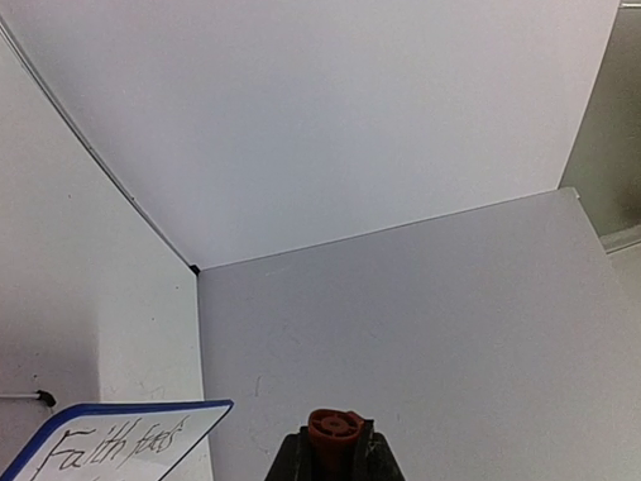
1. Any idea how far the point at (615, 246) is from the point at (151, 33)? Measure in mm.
About 1674 millimeters.
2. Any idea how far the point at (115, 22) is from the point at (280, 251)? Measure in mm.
About 661 millimeters.
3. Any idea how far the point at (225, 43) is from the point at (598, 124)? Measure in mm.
About 889 millimeters.
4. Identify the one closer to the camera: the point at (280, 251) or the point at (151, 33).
The point at (151, 33).
